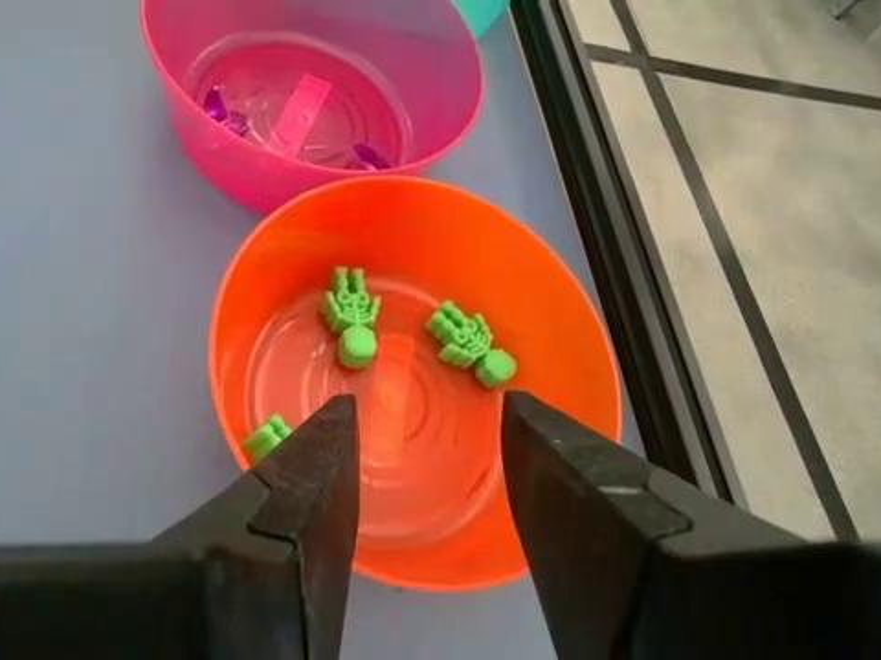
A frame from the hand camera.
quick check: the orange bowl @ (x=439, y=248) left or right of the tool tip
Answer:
Confirmed: right.
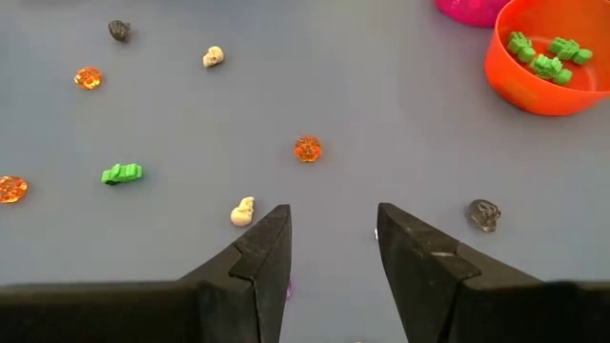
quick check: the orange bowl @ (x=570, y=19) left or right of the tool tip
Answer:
Confirmed: right.
